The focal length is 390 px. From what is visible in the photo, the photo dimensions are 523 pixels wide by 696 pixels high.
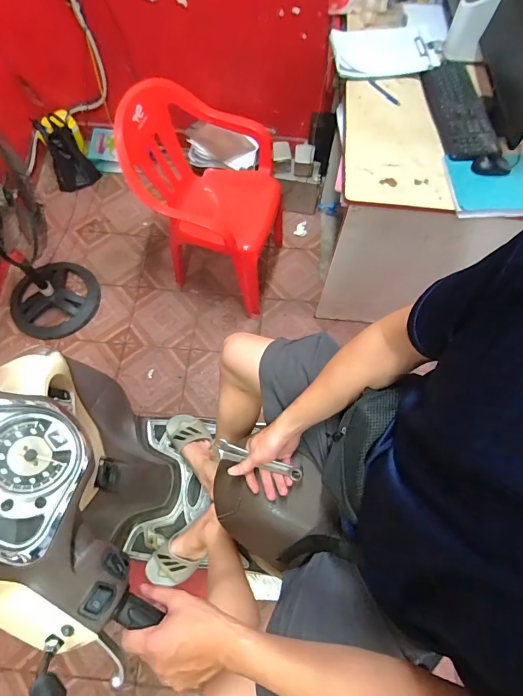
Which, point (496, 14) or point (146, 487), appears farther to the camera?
point (496, 14)

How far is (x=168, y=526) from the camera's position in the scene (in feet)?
3.523

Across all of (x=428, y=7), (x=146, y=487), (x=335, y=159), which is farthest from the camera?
(x=335, y=159)

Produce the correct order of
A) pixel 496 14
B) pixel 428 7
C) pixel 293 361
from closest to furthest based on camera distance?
pixel 293 361 → pixel 496 14 → pixel 428 7

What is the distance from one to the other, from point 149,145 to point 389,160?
2.596ft

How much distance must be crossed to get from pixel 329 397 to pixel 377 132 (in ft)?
3.253

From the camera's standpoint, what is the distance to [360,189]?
3.593ft

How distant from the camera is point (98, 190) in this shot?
2062 millimetres

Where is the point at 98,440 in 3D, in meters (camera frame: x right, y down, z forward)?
(-0.341, 0.195, 0.806)

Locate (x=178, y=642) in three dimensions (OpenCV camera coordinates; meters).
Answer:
(-0.094, 0.335, 0.435)

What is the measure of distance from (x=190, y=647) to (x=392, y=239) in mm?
1191

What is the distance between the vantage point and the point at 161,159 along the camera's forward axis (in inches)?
53.91

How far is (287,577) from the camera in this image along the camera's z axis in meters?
0.667

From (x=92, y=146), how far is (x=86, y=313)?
94.4cm

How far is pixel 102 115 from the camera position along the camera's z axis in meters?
2.095

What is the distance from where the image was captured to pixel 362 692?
0.384m

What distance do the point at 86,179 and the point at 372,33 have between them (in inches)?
59.77

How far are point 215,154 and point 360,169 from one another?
1.116m

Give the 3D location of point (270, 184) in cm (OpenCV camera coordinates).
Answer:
(3.7, -63.8, 151.5)

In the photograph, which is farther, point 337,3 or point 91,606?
point 337,3

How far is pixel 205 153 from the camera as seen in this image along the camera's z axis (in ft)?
6.169

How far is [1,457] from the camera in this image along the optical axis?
44.2 cm

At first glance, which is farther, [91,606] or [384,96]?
[384,96]
